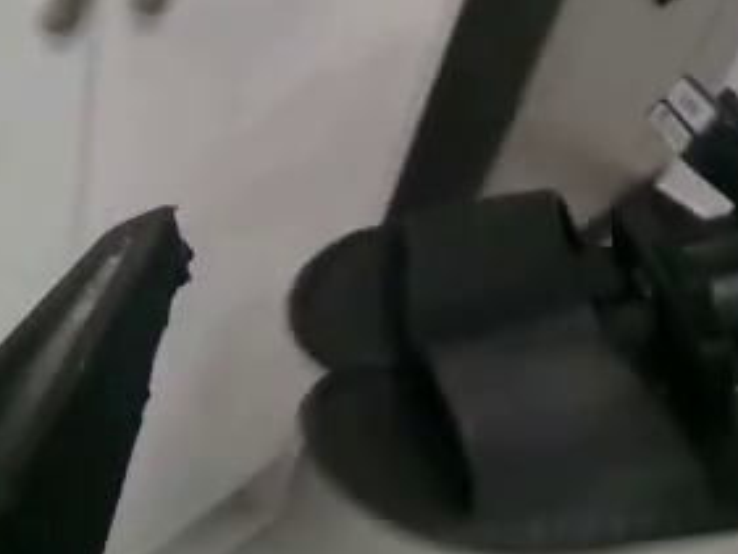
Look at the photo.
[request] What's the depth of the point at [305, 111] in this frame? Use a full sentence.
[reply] In camera coordinates, the point at [305, 111] has a depth of 507 millimeters.
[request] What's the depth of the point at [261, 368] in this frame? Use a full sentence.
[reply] In camera coordinates, the point at [261, 368] has a depth of 636 millimeters.
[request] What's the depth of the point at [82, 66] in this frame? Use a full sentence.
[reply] In camera coordinates, the point at [82, 66] has a depth of 355 millimeters.
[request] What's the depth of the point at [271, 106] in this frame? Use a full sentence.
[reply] In camera coordinates, the point at [271, 106] has a depth of 477 millimeters.
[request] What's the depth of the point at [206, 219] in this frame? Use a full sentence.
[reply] In camera coordinates, the point at [206, 219] has a depth of 477 millimeters.
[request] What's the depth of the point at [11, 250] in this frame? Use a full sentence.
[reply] In camera coordinates, the point at [11, 250] has a depth of 376 millimeters.
